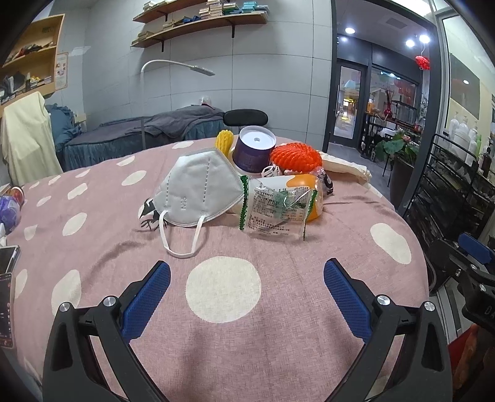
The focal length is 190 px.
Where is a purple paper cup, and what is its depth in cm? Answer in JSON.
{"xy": [254, 151], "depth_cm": 29.5}
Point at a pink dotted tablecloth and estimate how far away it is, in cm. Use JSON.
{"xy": [223, 340], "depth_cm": 11.4}
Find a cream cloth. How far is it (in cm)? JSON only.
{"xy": [346, 168], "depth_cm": 30.3}
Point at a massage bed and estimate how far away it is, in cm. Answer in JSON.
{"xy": [148, 130], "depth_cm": 79.7}
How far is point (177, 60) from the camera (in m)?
1.181
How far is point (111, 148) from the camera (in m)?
0.948
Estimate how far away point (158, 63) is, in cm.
121.4
